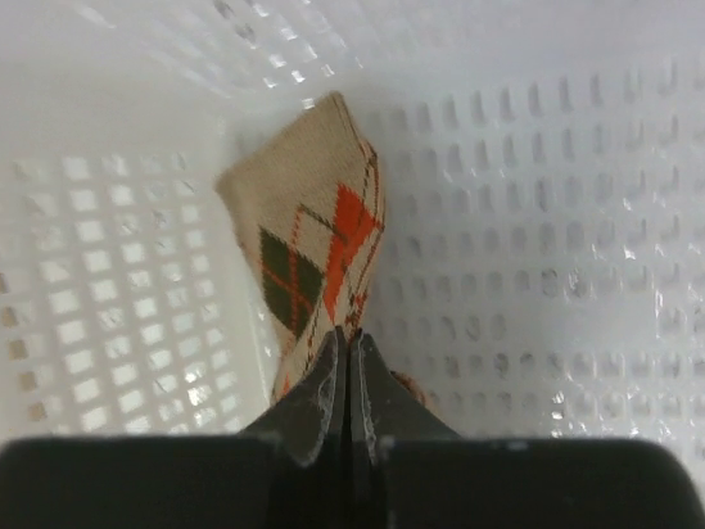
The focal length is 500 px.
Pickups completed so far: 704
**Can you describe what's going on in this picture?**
A dark gripper is reaching toward a tan argyle-patterned piece of fabric, which looks like a sock, inside a white perforated basket.

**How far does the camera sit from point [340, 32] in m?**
0.189

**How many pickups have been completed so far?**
704 pickups have been completed so far.

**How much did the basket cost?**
Can't tell from the photo.

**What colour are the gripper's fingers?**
Black.

